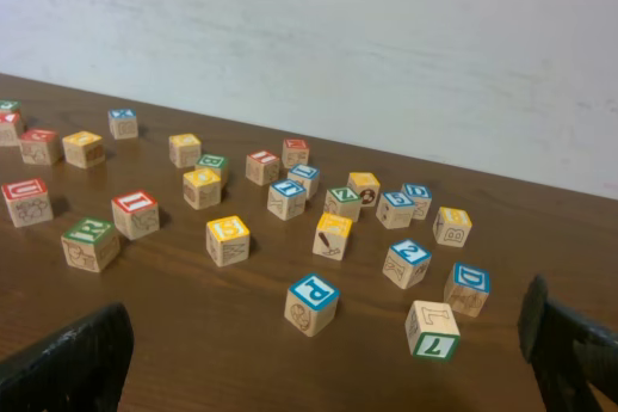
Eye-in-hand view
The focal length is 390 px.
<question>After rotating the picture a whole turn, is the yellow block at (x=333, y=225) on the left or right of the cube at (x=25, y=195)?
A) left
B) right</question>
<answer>B</answer>
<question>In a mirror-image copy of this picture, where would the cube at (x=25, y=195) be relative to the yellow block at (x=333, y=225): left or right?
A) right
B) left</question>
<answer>A</answer>
